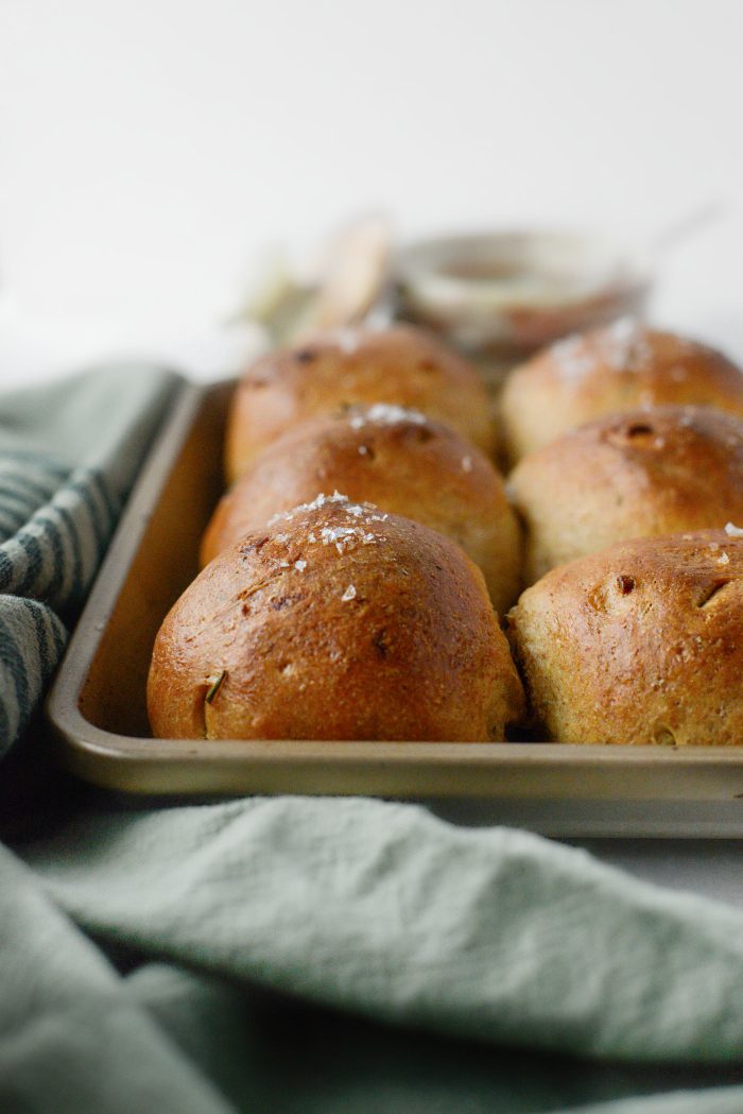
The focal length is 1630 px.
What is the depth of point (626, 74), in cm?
80.5
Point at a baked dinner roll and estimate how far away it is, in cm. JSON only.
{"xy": [334, 638], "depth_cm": 37.5}
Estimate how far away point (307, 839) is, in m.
0.345
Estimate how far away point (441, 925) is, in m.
0.329
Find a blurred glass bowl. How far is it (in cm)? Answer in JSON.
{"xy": [518, 288], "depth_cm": 64.3}
